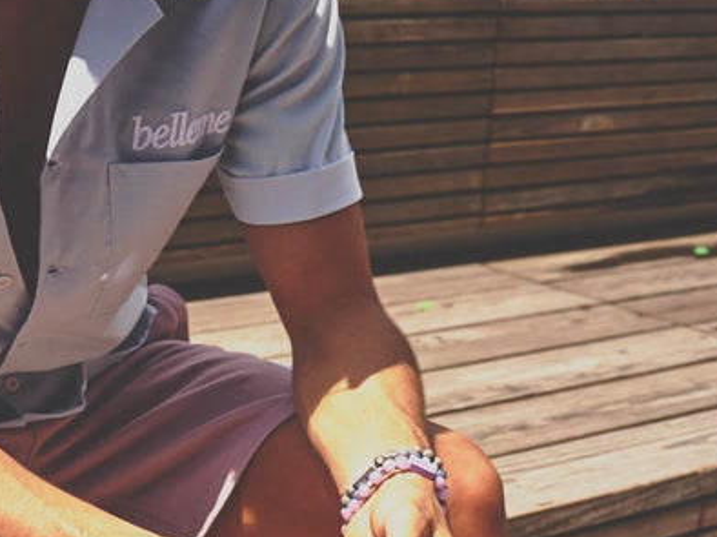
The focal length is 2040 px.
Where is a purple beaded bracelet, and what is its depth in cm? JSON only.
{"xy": [386, 472], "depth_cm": 146.9}
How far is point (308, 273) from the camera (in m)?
1.565
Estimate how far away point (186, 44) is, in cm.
146.8
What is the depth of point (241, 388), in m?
1.614
